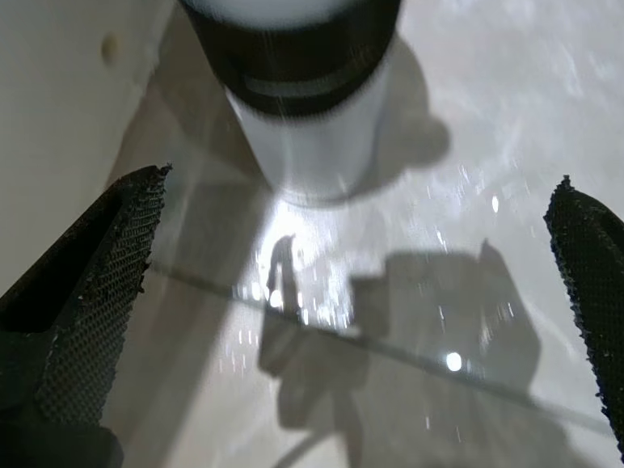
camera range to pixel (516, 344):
25.9cm
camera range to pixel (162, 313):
27.3cm
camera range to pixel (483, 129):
28.1cm
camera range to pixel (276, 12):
11.2cm
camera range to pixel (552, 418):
25.2cm
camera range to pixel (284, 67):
13.3cm
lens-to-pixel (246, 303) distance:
27.0cm
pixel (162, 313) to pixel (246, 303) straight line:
4.5cm
